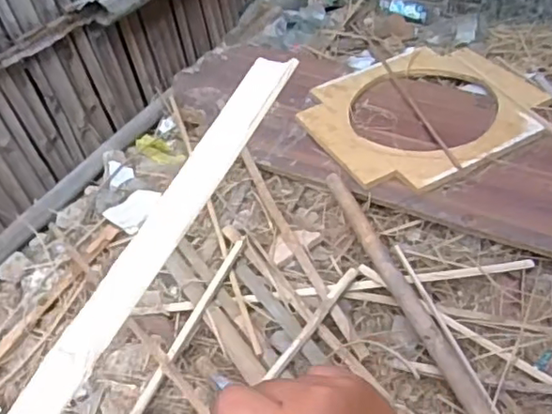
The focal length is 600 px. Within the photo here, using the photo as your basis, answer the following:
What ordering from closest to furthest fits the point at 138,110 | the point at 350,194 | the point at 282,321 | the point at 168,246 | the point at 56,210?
1. the point at 168,246
2. the point at 282,321
3. the point at 350,194
4. the point at 56,210
5. the point at 138,110

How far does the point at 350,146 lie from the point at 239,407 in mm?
969

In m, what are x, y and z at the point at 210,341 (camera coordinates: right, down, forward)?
(-0.111, 0.234, 1.063)

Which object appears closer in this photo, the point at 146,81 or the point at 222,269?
the point at 222,269

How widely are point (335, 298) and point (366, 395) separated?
2.234ft

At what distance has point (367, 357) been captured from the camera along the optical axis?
965 mm

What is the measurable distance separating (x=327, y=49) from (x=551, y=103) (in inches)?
25.29

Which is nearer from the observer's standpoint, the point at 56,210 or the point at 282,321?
the point at 282,321

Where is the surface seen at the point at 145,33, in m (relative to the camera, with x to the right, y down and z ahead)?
(-0.312, -0.420, 1.496)

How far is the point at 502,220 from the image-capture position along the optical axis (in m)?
1.078

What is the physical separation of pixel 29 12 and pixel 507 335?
1.067 metres

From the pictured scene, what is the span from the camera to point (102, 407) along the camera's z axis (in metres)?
0.970

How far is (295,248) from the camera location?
1127 mm

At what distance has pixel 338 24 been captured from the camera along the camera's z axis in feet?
5.605

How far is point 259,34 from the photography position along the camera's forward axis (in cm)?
171.8

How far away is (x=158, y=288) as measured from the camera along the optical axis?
1.128 metres

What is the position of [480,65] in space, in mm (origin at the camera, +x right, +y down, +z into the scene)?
(484, -335, 1383)

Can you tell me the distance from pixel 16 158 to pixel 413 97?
2.806ft

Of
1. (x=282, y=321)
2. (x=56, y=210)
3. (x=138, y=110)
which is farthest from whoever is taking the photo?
(x=138, y=110)

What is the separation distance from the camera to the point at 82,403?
3.219 ft

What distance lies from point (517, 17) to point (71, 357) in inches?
62.73

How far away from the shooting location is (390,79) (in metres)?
1.437

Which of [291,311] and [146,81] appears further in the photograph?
[146,81]
